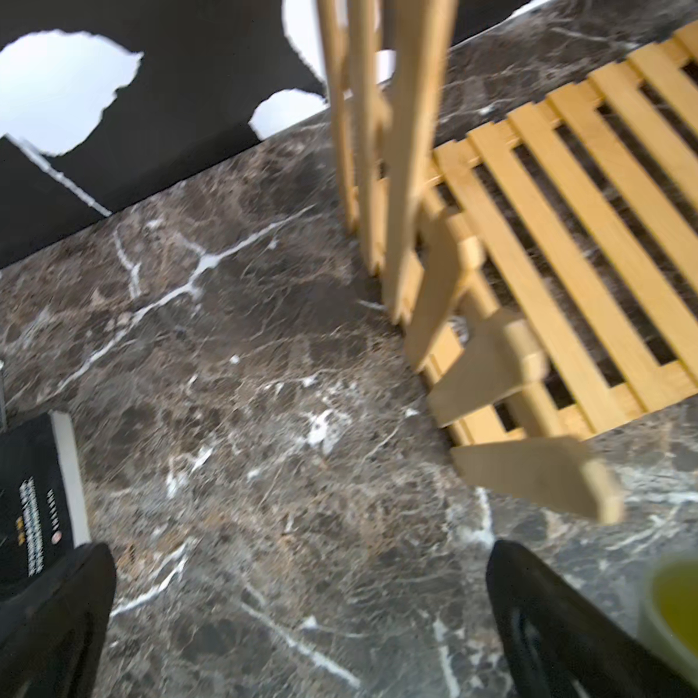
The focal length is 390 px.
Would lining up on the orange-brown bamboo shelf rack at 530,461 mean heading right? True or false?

true

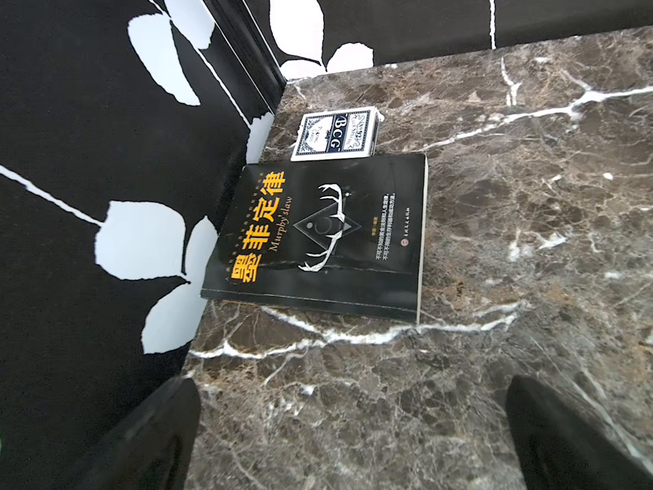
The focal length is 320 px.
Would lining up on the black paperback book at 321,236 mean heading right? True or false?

false

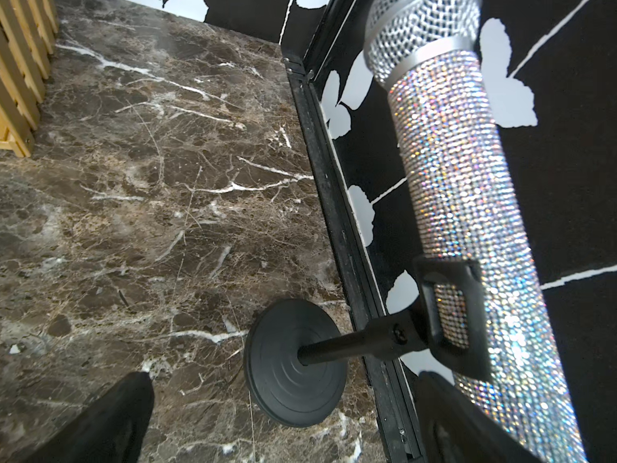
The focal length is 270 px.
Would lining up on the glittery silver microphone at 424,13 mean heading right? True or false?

true

